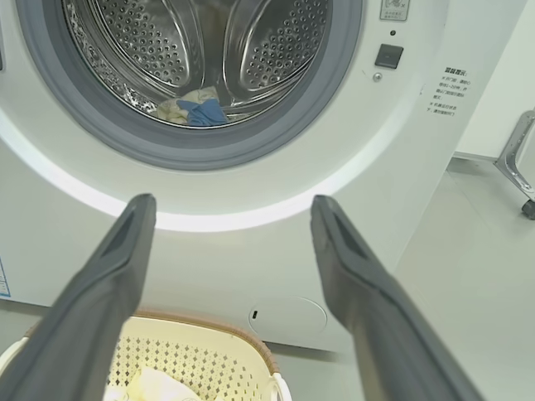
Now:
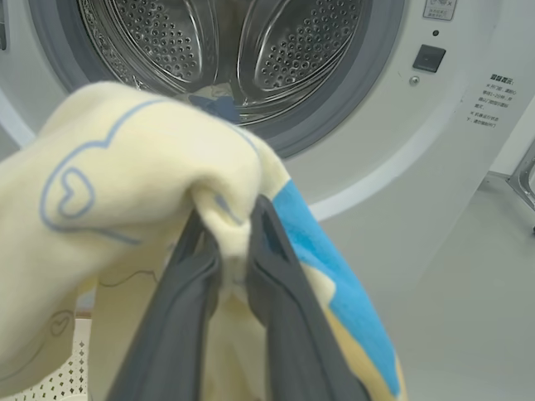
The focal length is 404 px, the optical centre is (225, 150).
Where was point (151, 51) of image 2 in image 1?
[140, 59]
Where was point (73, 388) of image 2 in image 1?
hidden
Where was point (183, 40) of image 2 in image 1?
[170, 46]
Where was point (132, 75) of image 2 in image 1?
[122, 83]
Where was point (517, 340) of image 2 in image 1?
[505, 315]
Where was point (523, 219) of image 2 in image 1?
[512, 200]
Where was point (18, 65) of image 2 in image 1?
[14, 83]
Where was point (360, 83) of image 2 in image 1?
[328, 82]
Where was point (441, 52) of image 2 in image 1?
[399, 50]
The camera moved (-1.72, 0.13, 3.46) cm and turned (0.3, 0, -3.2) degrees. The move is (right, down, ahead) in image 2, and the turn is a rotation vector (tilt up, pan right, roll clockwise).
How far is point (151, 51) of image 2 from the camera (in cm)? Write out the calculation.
Same point in image 1: (140, 59)
Lens distortion: small
Corrected for the turn = (140, 59) rotated by (-0.3, 0, 3.2) degrees = (145, 57)
Disparity in x = 145 - 151 = -6 px, too small to triangulate
Estimated depth ≈ 46.9 cm
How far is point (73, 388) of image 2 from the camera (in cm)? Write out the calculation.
Same point in image 1: hidden, so can't triangulate
Estimated depth ≈ 48.5 cm
